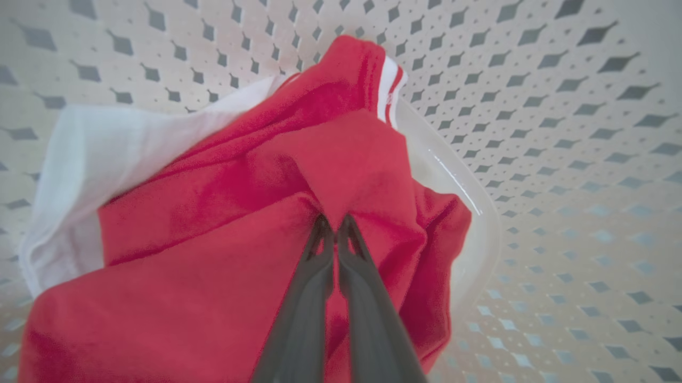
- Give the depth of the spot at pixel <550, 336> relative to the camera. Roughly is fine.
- 19 centimetres
